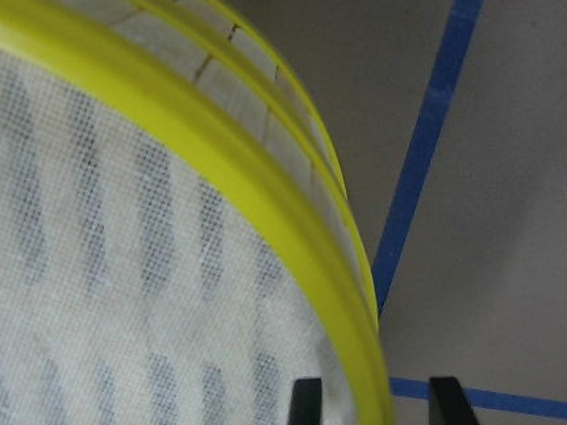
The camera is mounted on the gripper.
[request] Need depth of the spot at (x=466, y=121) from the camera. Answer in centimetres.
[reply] Looks like 22.1 cm.
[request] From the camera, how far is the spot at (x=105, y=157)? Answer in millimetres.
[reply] Looks like 137 mm.
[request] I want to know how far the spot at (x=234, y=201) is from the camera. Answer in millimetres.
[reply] Roughly 107 mm from the viewpoint.
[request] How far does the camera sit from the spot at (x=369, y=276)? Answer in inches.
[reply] The spot at (x=369, y=276) sits about 7.4 in away.
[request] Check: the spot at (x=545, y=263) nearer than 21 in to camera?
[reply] yes
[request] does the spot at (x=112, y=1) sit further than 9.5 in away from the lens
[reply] no
